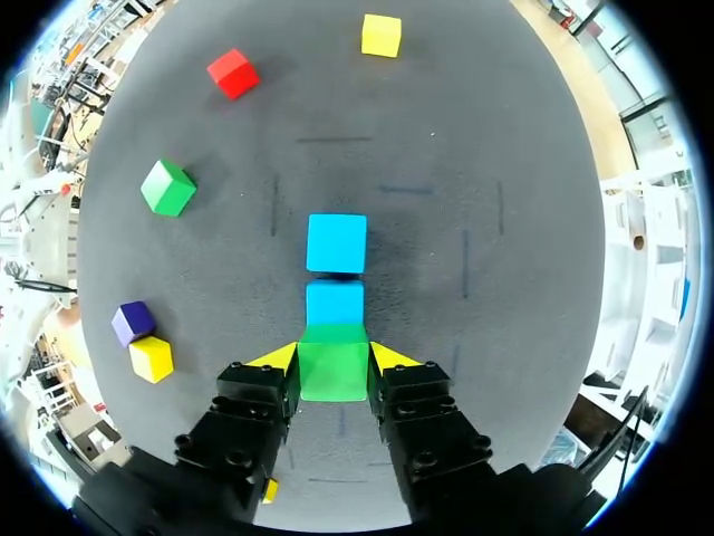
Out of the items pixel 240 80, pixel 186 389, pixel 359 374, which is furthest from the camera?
pixel 186 389

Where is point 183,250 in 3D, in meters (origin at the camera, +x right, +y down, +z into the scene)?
(-0.125, -0.008, 0.156)

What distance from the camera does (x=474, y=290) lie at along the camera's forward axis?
0.472 ft

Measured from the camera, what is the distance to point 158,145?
0.157m

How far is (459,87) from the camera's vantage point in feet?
0.456

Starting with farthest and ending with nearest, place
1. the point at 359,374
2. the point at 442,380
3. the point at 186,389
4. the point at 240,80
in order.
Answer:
the point at 186,389
the point at 240,80
the point at 359,374
the point at 442,380

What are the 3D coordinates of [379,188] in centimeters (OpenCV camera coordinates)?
(2.4, -4.7, 14.6)

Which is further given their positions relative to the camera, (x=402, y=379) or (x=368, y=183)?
(x=368, y=183)

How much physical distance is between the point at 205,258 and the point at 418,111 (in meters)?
0.192

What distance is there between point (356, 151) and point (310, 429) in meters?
0.213

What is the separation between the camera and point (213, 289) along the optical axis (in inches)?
6.11

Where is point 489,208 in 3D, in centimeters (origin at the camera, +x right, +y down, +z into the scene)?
(10.5, -3.7, 14.1)

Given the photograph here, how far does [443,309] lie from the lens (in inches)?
5.74

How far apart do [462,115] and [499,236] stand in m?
0.097

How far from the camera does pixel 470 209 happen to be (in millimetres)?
143

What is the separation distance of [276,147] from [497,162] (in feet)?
0.541

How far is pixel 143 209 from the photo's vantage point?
0.159m

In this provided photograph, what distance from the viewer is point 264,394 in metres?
0.066

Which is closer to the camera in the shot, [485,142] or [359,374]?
[359,374]

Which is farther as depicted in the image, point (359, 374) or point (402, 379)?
point (359, 374)

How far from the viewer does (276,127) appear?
150 millimetres

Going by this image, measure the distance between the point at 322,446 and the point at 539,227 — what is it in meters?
0.254

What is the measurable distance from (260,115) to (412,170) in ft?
0.399
